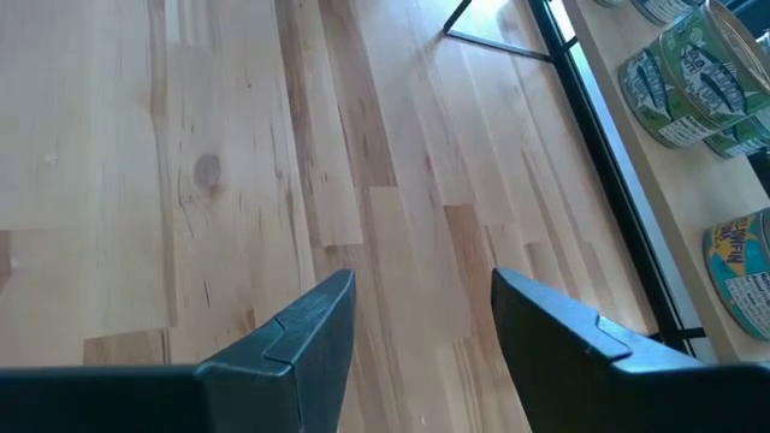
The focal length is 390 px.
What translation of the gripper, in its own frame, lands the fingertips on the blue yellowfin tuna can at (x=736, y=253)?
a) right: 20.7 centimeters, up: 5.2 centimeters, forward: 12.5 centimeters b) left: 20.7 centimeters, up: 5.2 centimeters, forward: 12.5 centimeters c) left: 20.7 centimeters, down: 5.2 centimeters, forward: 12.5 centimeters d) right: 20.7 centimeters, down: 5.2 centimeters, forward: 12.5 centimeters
d

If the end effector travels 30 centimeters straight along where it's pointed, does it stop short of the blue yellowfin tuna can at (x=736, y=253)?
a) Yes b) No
b

